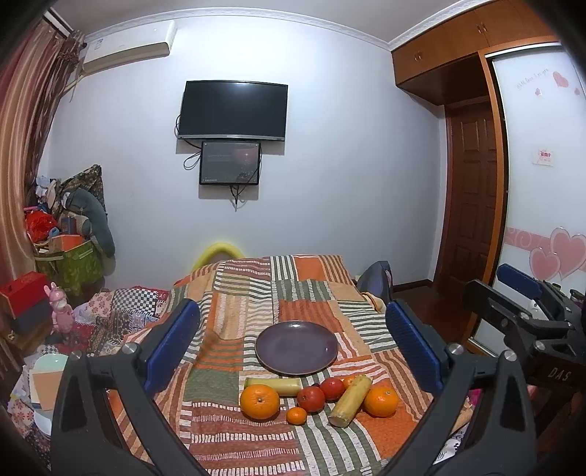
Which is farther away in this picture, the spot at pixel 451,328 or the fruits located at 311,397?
Of the spot at pixel 451,328 and the fruits located at 311,397, the more distant from the viewpoint is the spot at pixel 451,328.
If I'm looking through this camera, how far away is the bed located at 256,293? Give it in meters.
From where the picture was taken, the bed located at 256,293 is about 0.72m away.
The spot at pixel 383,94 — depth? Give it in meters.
The camera sees the spot at pixel 383,94 at a depth of 1.60m.
